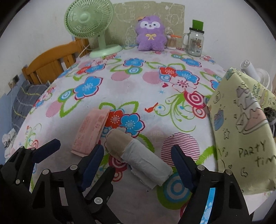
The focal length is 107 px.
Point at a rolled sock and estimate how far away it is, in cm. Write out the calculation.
Position in the image: (136, 153)
Edge pixels: (130, 166), (145, 146)
Size in the image = sqrt((145 - 130)**2 + (166 - 146)**2) = 25 px
Physical size ~ 3.0 cm
Depth = focal length * physical size / size in the image = 107 * 3.0 / 25 = 12.8 cm
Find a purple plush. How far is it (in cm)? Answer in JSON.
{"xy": [150, 34], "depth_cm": 35.1}
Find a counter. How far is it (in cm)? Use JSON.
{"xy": [138, 96], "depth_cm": 20.4}
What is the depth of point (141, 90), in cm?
21.7
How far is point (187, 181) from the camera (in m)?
0.065
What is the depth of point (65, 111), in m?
0.195
